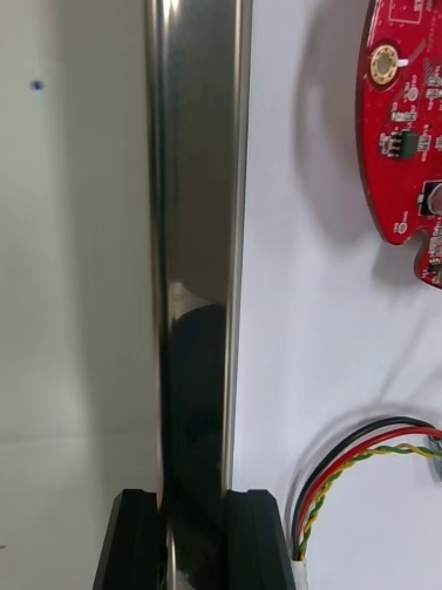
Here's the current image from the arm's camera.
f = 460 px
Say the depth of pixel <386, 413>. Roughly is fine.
around 174 millimetres
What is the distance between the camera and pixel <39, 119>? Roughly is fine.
around 93 millimetres
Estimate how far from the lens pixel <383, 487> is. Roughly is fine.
around 187 millimetres
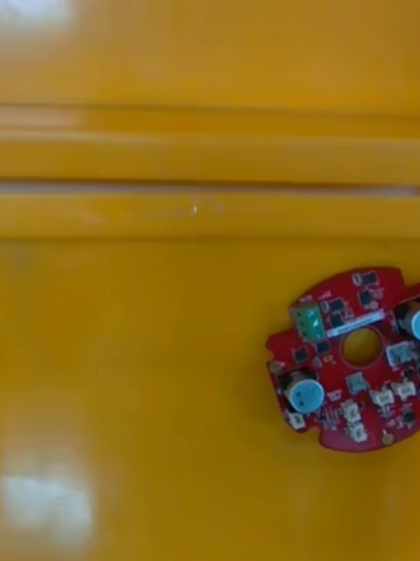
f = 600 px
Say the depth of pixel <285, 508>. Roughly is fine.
around 323 millimetres
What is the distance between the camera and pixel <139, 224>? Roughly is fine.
around 199 millimetres
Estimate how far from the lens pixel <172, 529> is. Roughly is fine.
around 316 millimetres
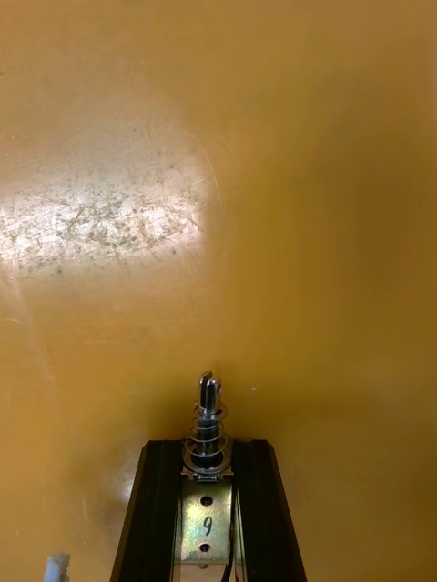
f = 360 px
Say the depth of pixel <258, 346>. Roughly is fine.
around 96 millimetres
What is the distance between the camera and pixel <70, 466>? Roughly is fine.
around 105 millimetres
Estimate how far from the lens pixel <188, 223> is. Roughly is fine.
around 90 millimetres
